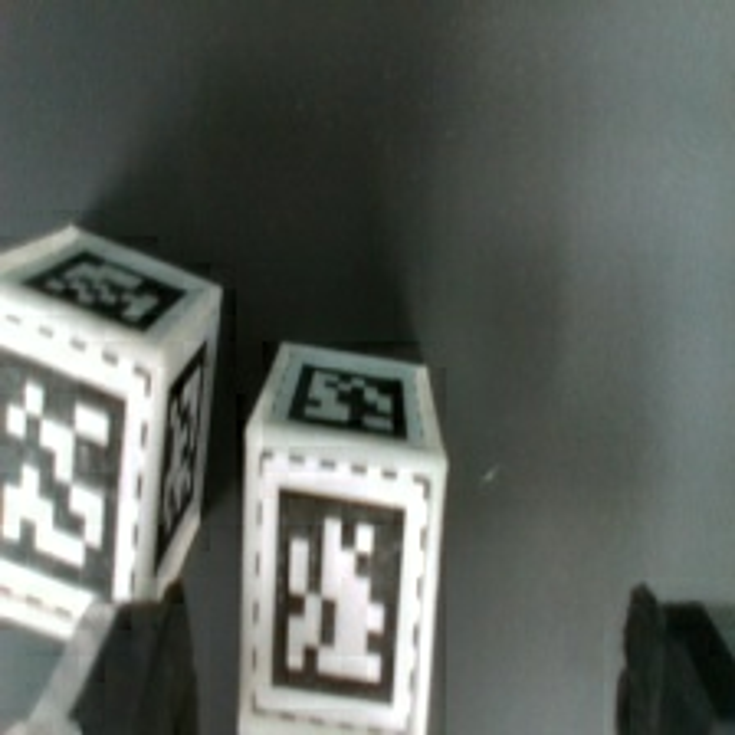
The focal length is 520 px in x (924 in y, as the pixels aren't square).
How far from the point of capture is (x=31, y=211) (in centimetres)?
10.4

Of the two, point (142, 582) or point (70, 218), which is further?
point (70, 218)

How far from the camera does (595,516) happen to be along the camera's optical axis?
0.374 feet

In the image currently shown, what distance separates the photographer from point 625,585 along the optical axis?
0.382 ft

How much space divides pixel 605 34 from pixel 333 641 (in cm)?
8.1

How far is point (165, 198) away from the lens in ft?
0.340

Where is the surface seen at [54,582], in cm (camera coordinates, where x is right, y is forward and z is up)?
(-5.0, 8.1, -1.9)

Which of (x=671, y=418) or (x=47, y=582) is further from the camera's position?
(x=671, y=418)

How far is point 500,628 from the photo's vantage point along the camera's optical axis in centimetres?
11.8

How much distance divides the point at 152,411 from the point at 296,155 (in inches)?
1.62

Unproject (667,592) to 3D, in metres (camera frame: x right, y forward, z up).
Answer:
(0.066, 0.117, -0.029)

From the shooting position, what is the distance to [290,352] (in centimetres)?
10.4

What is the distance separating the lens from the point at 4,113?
10.1 centimetres

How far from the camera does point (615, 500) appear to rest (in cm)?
11.3

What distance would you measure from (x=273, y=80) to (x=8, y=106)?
5.2 cm

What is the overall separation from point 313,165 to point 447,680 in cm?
7.1

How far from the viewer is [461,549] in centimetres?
11.5

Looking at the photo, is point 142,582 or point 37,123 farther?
point 37,123

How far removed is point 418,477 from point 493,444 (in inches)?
1.46

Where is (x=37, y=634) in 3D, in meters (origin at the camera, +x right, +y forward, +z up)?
(-0.075, 0.117, -0.035)

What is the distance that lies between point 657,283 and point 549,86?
33 millimetres
